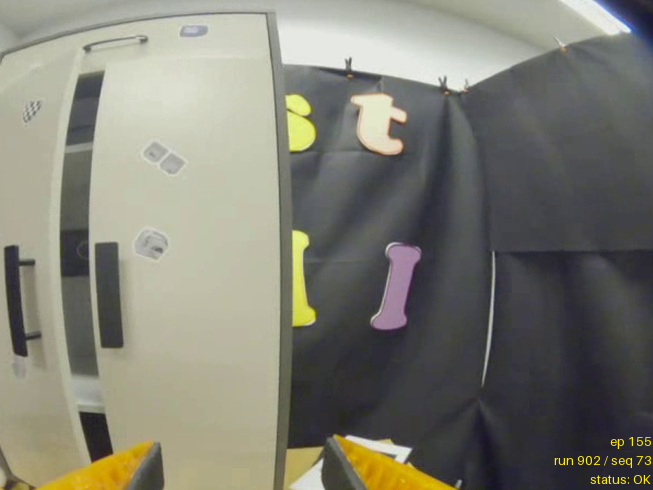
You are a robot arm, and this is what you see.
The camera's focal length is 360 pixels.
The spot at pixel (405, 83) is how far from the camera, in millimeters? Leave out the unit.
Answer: 1154
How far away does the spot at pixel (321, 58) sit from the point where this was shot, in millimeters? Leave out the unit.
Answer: 1103
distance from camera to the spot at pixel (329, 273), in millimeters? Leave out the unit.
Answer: 1036
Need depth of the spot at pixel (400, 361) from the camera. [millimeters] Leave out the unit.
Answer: 1061
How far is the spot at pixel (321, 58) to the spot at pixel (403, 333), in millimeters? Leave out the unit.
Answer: 1093
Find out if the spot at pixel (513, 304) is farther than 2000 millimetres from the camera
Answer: no
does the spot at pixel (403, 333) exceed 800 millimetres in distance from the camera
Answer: yes
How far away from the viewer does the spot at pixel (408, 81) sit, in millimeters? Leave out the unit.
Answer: 1158
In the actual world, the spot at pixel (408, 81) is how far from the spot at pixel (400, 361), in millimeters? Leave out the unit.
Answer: 1114
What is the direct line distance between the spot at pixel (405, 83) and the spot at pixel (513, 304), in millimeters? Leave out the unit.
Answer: 919
